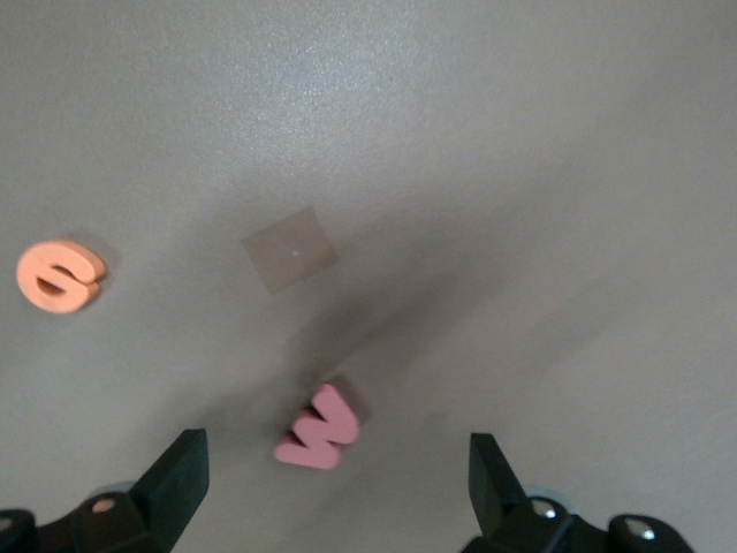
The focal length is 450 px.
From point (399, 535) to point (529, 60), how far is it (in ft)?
0.667

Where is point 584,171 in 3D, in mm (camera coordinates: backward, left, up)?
(-170, -82, 41)

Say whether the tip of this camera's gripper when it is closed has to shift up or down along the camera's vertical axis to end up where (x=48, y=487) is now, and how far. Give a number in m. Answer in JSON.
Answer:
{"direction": "down", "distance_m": 0.027}

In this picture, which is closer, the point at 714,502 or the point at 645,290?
the point at 645,290

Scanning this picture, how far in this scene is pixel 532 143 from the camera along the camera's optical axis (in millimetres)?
166

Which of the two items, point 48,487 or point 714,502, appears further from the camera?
point 714,502

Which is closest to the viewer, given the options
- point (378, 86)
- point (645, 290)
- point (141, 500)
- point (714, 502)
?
point (141, 500)

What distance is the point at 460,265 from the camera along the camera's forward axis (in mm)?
175

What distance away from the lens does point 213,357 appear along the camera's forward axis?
6.93 inches

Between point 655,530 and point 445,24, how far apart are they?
0.159 metres

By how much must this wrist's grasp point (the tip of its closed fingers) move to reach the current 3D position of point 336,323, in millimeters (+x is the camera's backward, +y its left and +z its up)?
(-13, 3, 42)

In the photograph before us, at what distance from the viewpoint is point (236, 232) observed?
6.55 inches

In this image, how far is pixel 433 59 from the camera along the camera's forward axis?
15.8 cm

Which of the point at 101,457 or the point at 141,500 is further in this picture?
the point at 101,457

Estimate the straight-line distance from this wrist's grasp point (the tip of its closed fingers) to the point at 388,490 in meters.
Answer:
0.048

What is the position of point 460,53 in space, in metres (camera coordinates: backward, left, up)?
(-0.158, -0.032, 0.080)

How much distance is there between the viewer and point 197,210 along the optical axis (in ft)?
0.537

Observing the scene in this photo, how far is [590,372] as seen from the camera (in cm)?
18.8

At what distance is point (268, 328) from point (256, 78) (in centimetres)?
9.2

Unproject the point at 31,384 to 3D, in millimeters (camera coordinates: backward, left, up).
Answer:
(-174, 134, -42)

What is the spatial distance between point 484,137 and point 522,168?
0.019 m

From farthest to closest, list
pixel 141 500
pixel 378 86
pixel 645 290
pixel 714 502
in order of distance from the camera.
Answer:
pixel 714 502, pixel 645 290, pixel 378 86, pixel 141 500

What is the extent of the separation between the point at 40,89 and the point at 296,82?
88 millimetres

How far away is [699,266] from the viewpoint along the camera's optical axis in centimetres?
18.1

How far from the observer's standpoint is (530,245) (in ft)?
0.573

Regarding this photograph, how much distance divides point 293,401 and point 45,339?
98 millimetres

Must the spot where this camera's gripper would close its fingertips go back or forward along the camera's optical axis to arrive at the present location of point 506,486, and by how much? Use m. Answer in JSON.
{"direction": "back", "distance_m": 0.049}
